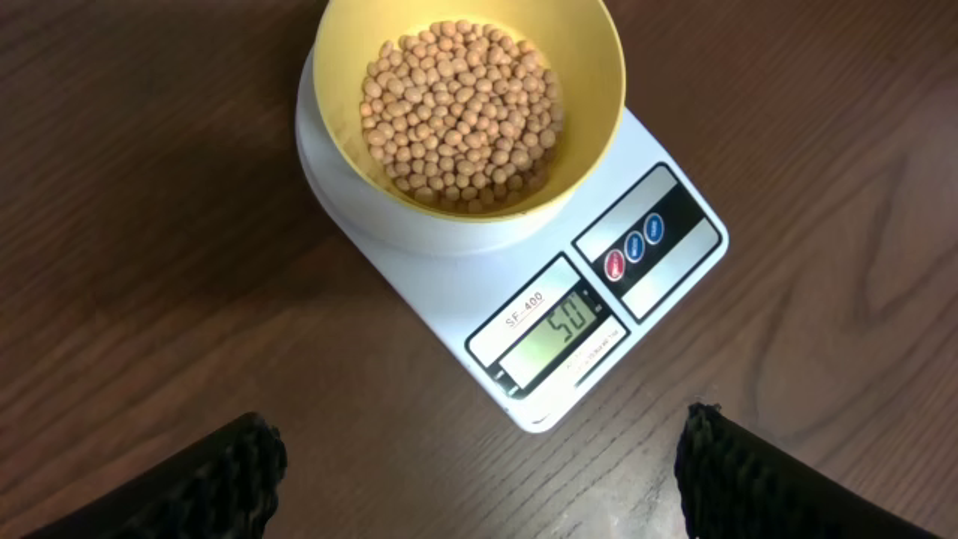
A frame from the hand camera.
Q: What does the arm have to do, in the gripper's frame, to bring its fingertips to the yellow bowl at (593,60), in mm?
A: right: 47, up: 62, forward: 152
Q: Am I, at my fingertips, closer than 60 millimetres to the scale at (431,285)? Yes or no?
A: no
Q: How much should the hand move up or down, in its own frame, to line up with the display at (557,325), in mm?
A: down: 59
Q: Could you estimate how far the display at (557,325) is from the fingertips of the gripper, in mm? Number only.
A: 152
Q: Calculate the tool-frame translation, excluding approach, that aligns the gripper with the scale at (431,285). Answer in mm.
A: left: 24, down: 37
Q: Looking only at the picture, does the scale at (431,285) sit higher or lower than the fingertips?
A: higher
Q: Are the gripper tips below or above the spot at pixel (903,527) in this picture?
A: above
